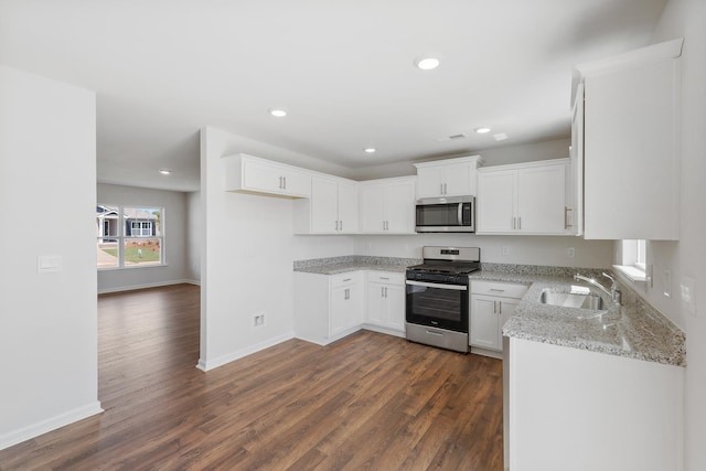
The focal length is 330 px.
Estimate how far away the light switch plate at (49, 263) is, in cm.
229.1
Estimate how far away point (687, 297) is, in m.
1.278
